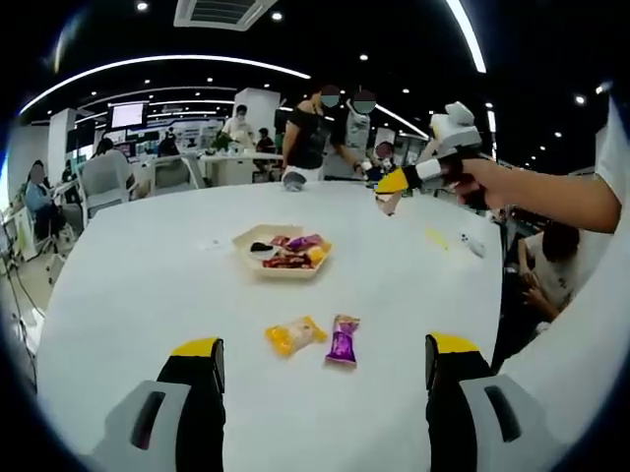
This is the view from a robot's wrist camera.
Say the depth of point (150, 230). 45.5cm.
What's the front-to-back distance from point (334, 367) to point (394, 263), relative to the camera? 26.2cm.
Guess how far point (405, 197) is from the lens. 135.1cm.
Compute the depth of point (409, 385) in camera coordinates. 20.4cm.
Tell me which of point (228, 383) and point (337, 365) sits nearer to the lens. Point (228, 383).
